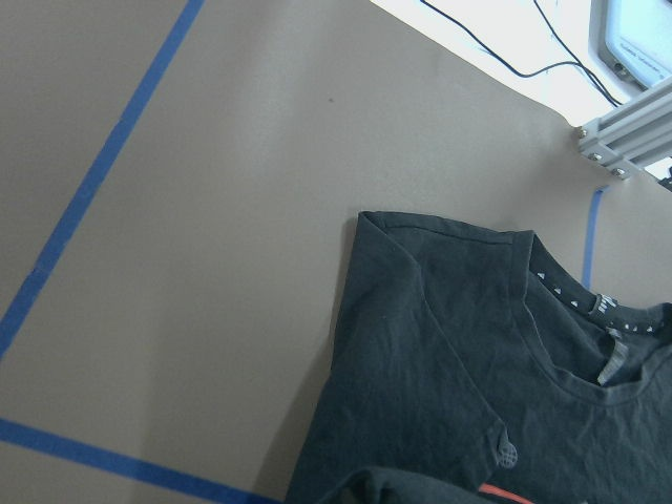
- how far away is pixel 311,435 from the camera in this shot
I need it in cm.
- Approximately 30.2 cm.
- Compute the depth of pixel 74,46 in camera coordinates. I need it in cm.
- Approximately 31.5 cm.
- How far is pixel 311,435 located from pixel 307,264? I need it in cm.
- Approximately 11.2 cm.
- Which of the two, pixel 486,144 or pixel 429,269, is further from the camera?
- Pixel 486,144.
- Please compute the straight-line distance between pixel 380,424 and pixel 74,46. I need it in cm.
- Approximately 31.9 cm.
- Say which is more distant from the camera: pixel 32,214 or pixel 307,264.
- Pixel 307,264.
- How far apart, point to point, are pixel 32,214 and pixel 429,269? I need it in cm.
- Approximately 26.7 cm.
